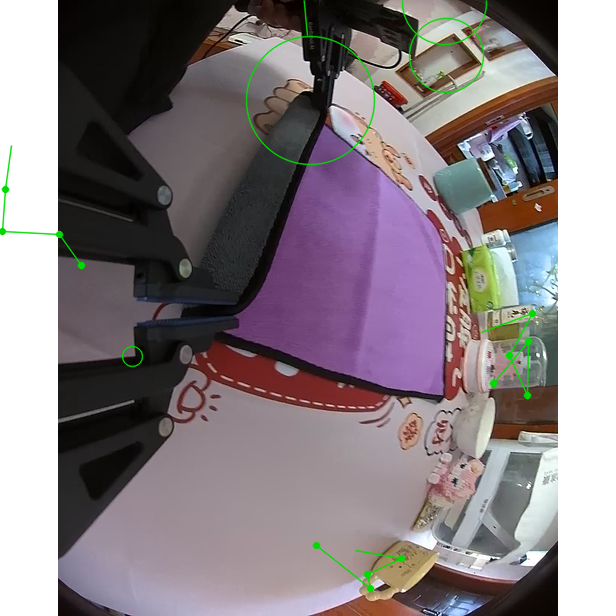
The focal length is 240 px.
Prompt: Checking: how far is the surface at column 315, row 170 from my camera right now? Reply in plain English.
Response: Estimated at 22.0 cm.

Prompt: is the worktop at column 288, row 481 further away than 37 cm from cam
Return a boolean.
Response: false

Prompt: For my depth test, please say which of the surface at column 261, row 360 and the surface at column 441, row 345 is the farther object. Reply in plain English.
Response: I think the surface at column 441, row 345.

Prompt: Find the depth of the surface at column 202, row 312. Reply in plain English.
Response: Approximately 11.9 cm.

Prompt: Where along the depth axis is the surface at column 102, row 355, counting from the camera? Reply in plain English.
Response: Estimated at 11.5 cm.

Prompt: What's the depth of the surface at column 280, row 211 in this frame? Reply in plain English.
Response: About 15.6 cm.

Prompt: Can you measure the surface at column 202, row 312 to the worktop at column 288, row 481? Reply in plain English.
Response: Close to 15.9 cm.

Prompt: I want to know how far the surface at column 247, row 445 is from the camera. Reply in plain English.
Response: Roughly 15.3 cm.

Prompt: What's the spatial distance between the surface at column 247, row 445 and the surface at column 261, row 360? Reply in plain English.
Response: Approximately 6.8 cm.

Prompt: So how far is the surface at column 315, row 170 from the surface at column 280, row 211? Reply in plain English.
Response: The distance is about 10.8 cm.

